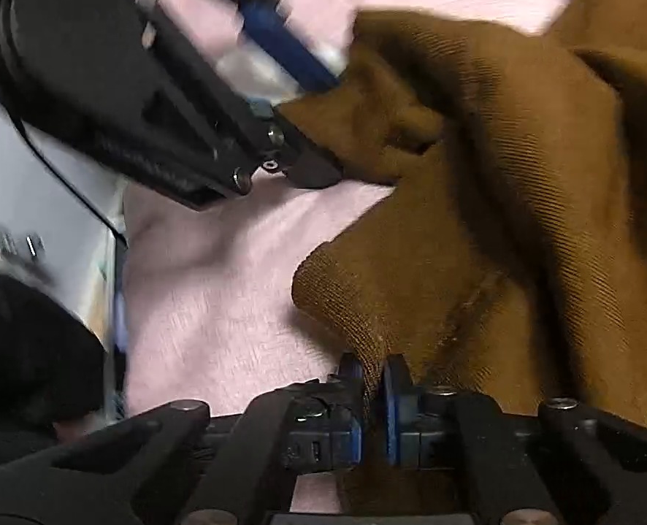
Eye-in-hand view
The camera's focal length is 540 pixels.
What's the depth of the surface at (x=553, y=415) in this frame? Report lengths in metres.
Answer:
0.081 metres.
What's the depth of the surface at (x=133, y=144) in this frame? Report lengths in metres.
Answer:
0.119 metres.
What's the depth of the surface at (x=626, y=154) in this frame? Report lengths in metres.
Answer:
0.140 metres.
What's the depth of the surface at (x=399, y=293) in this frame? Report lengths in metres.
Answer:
0.141 metres.
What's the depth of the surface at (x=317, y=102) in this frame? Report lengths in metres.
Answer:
0.188 metres.
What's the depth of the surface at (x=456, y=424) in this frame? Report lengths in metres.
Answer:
0.089 metres.
